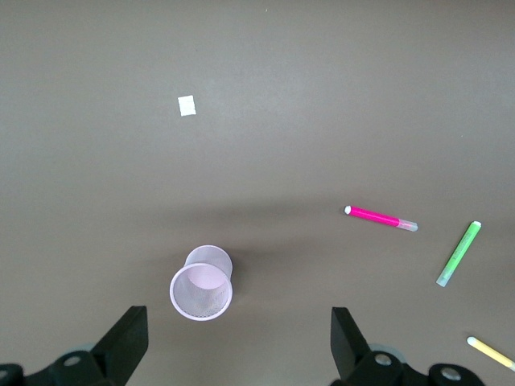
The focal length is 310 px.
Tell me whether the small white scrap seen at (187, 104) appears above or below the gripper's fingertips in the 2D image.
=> above
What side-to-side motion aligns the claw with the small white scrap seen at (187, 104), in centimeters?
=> left: 10.7 centimeters
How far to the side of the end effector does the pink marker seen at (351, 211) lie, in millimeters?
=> right: 164 millimeters
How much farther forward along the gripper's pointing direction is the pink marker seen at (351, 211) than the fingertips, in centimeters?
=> about 36.6 centimeters
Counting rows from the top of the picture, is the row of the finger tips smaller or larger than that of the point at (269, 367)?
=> smaller
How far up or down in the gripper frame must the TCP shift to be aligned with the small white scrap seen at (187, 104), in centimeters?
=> up: 18.0 centimeters
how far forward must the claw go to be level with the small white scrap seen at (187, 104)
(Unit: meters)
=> about 0.352 meters
